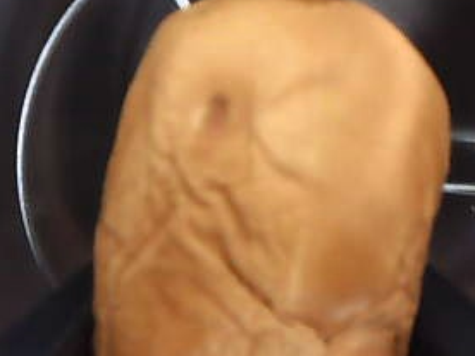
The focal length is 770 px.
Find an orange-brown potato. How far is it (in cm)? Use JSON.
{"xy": [265, 248], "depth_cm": 8.9}
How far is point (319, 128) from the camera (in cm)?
9.0
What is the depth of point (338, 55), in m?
0.093
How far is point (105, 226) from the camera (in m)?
0.097
